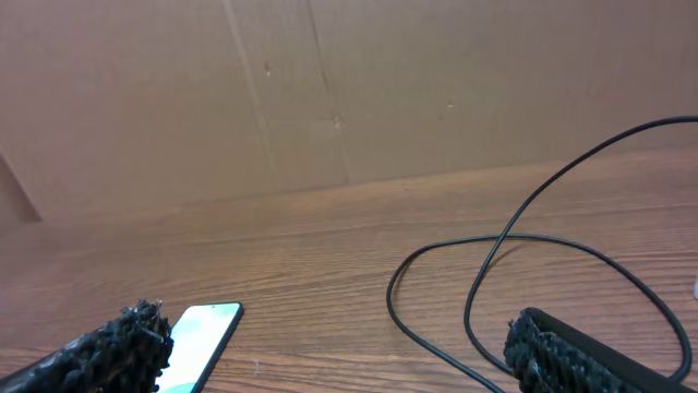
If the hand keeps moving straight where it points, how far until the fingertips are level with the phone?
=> About 21.3 centimetres.
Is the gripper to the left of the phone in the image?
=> no
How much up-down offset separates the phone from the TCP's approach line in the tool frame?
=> Jog 21.7 centimetres down.
